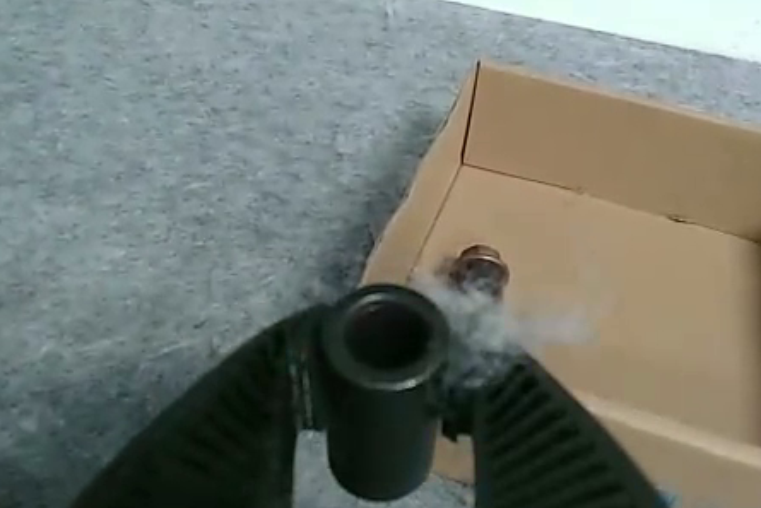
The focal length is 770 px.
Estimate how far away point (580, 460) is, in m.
0.091
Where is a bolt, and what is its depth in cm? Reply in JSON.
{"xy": [479, 267], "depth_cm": 26.5}
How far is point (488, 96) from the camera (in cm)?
31.6
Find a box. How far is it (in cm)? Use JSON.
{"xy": [748, 361], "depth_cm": 27.0}
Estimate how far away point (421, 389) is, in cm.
10.5
